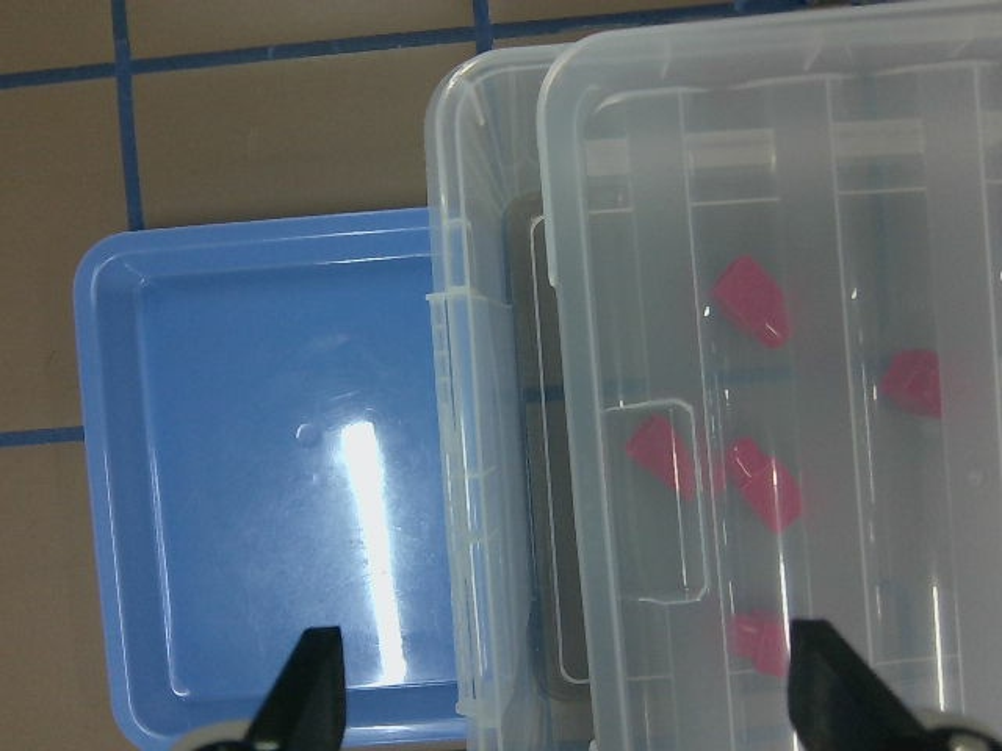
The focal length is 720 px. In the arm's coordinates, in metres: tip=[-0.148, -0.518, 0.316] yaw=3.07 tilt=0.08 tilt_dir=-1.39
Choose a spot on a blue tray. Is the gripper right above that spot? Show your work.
Blue tray: pixel (251, 468)
Spot straight below the gripper: (535, 454)
Gap right in the picture ≈ -0.189 m
Gap up in the picture ≈ -0.009 m
Picture right, in the arm's axes = (cos(yaw), sin(yaw)) = (cos(3.07), sin(3.07)) = (-0.997, 0.072)
Picture up, in the arm's axes = (-sin(yaw), cos(yaw)) = (-0.072, -0.997)
Move = gap right · picture right + gap up · picture up = -0.189 · (-0.997, 0.072) + (-0.009) · (-0.072, -0.997) = (0.189, -0.005) m
Goal = tip + move = (-0.148, -0.518) + (0.189, -0.005) = (0.041, -0.523) m
Distance to move = √(0.189² + (-0.005)²) = 0.189 m
Lined up (within 0.02 m)? 0.189 ≥ 0.02, so no
